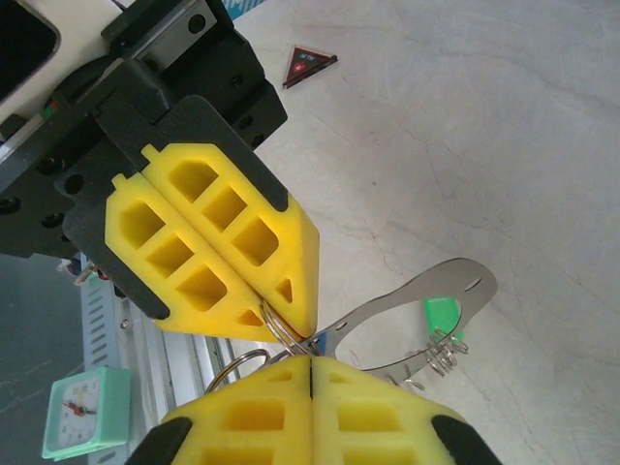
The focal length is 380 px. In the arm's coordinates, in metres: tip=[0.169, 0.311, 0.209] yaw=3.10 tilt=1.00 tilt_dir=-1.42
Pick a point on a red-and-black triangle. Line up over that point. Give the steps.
Red-and-black triangle: at (308, 62)
Spot straight below the gripper: (396, 422)
Offset right in the picture: about -0.052 m
Offset up in the picture: about 0.379 m
Picture right, in the arm's axes = (cos(yaw), sin(yaw)) = (cos(3.10), sin(3.10)) = (-0.999, 0.042)
Picture up, in the arm's axes = (-sin(yaw), cos(yaw)) = (-0.042, -0.999)
Move = offset right * picture right + offset up * picture up = -0.052 * (-0.999, 0.042) + 0.379 * (-0.042, -0.999) = (0.036, -0.381) m
Goal = tip + move = (0.169, 0.311) + (0.036, -0.381) = (0.205, -0.070) m
Distance to move = sqrt(0.036^2 + (-0.381)^2) = 0.383 m
Lined up before the move (within 0.02 m)? 0.383 >= 0.02, so no
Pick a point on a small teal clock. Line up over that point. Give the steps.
Small teal clock: at (89, 402)
Spot straight below the gripper: (396, 422)
Offset right in the picture: about -0.243 m
Offset up in the picture: about 0.019 m
Picture right, in the arm's axes = (cos(yaw), sin(yaw)) = (cos(3.10), sin(3.10)) = (-0.999, 0.042)
Picture up, in the arm's axes = (-sin(yaw), cos(yaw)) = (-0.042, -0.999)
Move = offset right * picture right + offset up * picture up = -0.243 * (-0.999, 0.042) + 0.019 * (-0.042, -0.999) = (0.242, -0.029) m
Goal = tip + move = (0.169, 0.311) + (0.242, -0.029) = (0.411, 0.282) m
Distance to move = sqrt(0.242^2 + (-0.029)^2) = 0.244 m
Lined up before the move (within 0.02 m)? 0.244 >= 0.02, so no
